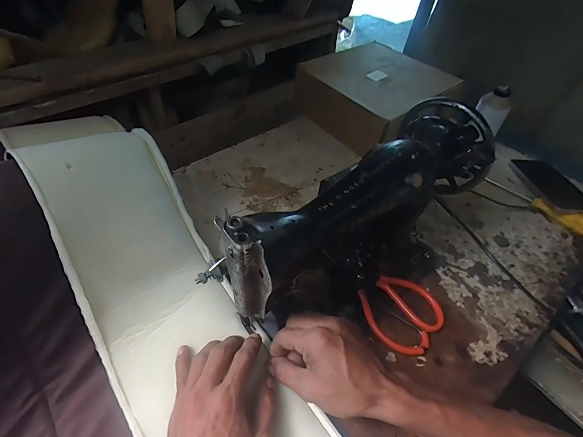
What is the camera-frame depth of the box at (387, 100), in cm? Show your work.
Edges: (294, 90), (463, 90)
Real size across the view ≈ 36.8 cm
Size in pixels = 463 − 294 = 169 px
Focal length ≈ 320 px
Depth = focal length × real size ÷ size in pixels = 320 × 36.8 ÷ 169 = 69.7 cm
